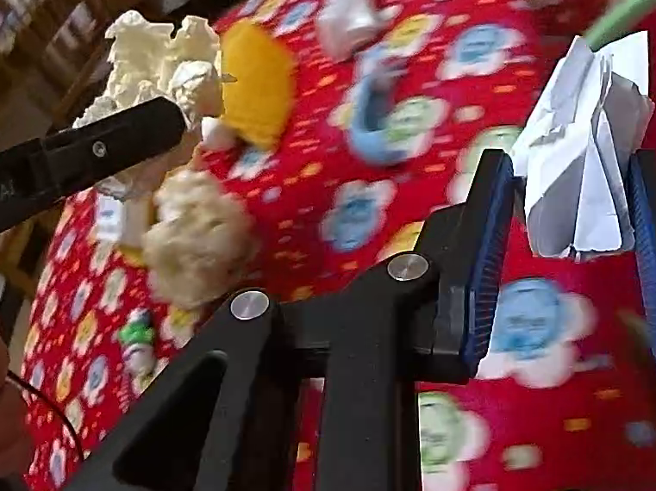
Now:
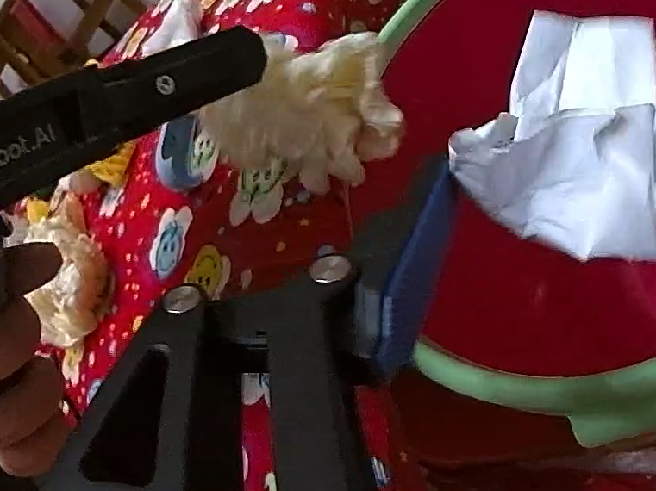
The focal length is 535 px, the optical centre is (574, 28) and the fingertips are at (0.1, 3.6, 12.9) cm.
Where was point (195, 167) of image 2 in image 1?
[392, 143]
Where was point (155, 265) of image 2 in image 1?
[331, 236]
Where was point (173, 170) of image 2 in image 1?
[378, 142]
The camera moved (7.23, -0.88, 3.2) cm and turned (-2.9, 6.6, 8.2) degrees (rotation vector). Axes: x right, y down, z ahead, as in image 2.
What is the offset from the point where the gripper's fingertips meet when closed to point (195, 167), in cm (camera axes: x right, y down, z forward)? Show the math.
Same point in image 1: (392, 143)
Lens distortion: too large to triangulate
Estimated depth ≈ 19.7 cm
Right of the camera ≈ -17.7 cm
Down from the camera ≈ 6.5 cm
Offset = (right, down, depth) − fingertips = (-17.7, 6.5, 19.7) − (0.1, 3.6, 12.9) = (-17.8, 2.9, 6.8) cm
Between the fingers? no
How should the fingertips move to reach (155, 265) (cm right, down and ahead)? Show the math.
Same point in image 1: (331, 236)
Lens distortion: too large to triangulate
Estimated depth ≈ 17.0 cm
Right of the camera ≈ -19.3 cm
Down from the camera ≈ 10.9 cm
Offset = (right, down, depth) − fingertips = (-19.3, 10.9, 17.0) − (0.1, 3.6, 12.9) = (-19.4, 7.3, 4.1) cm
Between the fingers? no
